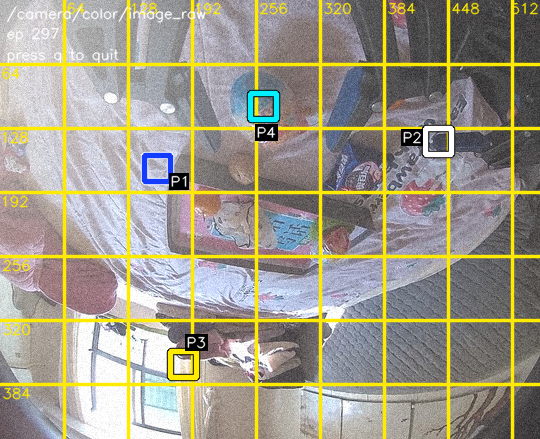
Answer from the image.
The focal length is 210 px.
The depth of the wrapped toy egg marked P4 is 5.3 inches.
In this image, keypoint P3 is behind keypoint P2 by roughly 63.5 inches.
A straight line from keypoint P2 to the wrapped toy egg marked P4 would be 6.4 inches long.
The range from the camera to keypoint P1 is 9.2 inches.
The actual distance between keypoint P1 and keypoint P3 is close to 104.8 inches.
